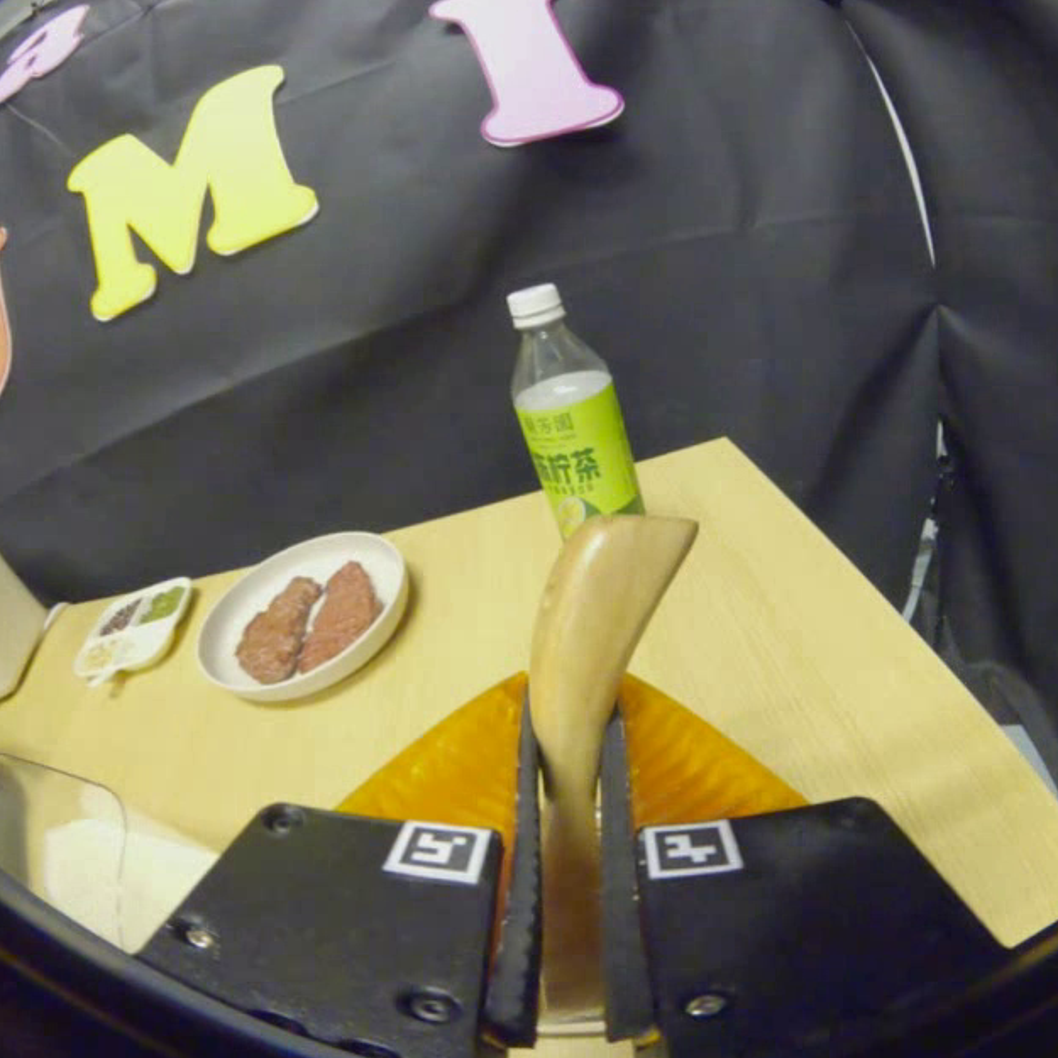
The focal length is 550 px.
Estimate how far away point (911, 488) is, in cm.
75.1
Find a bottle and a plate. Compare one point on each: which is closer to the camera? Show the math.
Bottle: at (562, 374), depth ≈ 30.3 cm
Plate: at (314, 557), depth ≈ 45.8 cm
Compare the depths: 30.3 < 45.8
Answer: bottle
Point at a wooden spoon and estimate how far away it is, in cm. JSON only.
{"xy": [615, 569], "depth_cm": 9.9}
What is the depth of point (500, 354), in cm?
61.1
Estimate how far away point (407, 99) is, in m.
0.46
